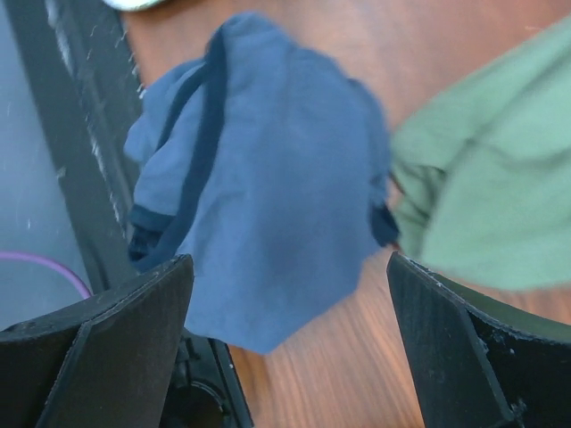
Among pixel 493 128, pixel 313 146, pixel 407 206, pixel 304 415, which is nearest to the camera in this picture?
pixel 313 146

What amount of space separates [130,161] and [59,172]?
3.00 inches

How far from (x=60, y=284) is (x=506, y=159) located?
1.349ft

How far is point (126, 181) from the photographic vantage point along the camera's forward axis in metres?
0.34

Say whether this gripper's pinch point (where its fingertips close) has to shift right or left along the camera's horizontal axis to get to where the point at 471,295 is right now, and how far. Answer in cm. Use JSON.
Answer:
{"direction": "right", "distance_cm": 5.1}

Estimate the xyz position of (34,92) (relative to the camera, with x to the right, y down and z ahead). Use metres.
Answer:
(-0.257, -0.127, 0.345)

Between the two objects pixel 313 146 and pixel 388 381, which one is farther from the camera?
pixel 388 381

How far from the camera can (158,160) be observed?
0.791ft

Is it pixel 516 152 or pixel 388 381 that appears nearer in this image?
pixel 516 152

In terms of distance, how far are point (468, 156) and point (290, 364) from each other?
9.12 inches

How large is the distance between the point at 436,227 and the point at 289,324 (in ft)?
0.43

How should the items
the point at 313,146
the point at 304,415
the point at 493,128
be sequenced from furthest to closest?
the point at 304,415, the point at 493,128, the point at 313,146

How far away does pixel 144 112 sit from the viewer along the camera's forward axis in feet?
0.99

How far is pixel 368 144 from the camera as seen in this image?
23.0 centimetres

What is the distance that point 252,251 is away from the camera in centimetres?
23.9

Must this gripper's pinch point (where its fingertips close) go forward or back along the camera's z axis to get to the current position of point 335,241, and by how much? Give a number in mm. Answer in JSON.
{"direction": "forward", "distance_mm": 100}

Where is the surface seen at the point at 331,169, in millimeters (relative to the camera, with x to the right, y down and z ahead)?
(26, -33, 234)

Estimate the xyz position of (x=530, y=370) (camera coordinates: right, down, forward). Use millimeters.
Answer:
(42, 26, 61)

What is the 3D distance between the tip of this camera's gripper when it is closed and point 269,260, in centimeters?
9.7

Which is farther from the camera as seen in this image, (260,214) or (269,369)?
(269,369)

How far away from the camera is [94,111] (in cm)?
33.8

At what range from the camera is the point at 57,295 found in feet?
1.14

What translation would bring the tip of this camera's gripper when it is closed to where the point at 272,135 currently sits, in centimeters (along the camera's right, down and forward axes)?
(-1.1, -7.0, 6.9)

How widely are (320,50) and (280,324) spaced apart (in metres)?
0.24

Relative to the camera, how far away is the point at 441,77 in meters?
0.29

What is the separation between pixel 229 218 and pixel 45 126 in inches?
9.85

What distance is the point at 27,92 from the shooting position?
346 millimetres
